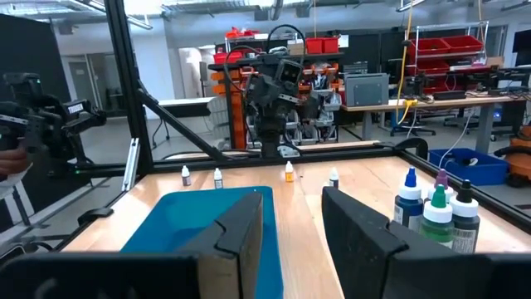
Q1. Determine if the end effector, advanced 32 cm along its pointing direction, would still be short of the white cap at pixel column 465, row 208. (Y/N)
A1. N.

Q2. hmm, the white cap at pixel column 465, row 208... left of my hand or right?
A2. Right.

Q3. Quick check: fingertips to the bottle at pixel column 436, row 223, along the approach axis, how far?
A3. 5.9 in.

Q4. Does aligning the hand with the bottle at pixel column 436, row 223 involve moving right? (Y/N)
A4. Y.

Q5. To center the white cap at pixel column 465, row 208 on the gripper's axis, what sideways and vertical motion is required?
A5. Right 8.5 in, then down 4.5 in.

